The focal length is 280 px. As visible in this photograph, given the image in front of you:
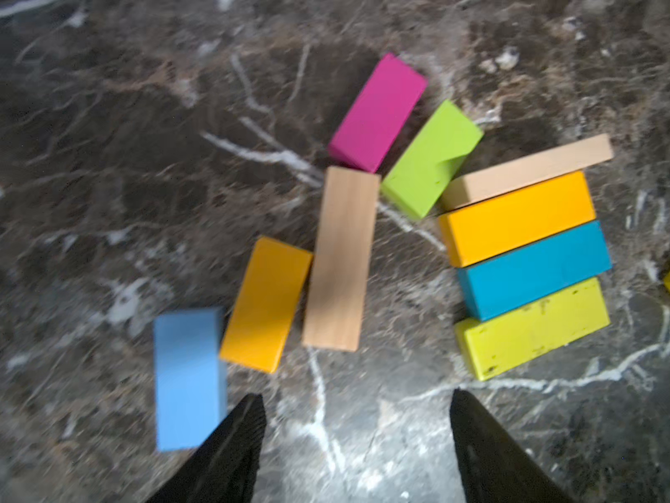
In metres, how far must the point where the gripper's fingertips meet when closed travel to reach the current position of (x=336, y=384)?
0.07

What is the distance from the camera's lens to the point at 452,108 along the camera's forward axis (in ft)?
0.51

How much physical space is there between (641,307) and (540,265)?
91 mm

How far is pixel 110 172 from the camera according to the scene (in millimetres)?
158

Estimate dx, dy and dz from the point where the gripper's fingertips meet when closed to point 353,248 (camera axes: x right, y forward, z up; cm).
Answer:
(0.3, 5.4, 5.0)

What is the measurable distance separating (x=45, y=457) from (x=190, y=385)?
8.3 cm

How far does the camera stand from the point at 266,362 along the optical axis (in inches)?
5.74

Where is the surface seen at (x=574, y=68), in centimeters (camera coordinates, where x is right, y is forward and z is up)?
(16.3, 17.7, 11.6)

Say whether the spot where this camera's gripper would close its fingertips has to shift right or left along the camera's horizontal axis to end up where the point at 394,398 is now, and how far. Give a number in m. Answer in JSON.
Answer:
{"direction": "right", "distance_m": 0.028}

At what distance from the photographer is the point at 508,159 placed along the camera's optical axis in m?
0.17

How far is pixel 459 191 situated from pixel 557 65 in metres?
0.12

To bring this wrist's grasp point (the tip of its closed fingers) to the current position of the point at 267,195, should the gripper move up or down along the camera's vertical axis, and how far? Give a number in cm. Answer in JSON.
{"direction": "up", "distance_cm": 7.8}

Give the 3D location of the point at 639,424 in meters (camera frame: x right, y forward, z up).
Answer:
(0.199, 0.173, -0.106)

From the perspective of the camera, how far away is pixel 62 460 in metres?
0.15

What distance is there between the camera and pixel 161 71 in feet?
0.53

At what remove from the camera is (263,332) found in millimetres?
146

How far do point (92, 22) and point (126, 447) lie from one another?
0.698ft

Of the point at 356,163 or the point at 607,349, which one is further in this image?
the point at 607,349

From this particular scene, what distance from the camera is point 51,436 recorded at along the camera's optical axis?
0.15 meters

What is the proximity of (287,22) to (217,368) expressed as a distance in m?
0.18

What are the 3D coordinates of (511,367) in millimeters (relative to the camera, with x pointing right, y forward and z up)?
(100, 155, -61)

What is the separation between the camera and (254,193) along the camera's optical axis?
0.16 meters

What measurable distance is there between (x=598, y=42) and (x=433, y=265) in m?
0.19
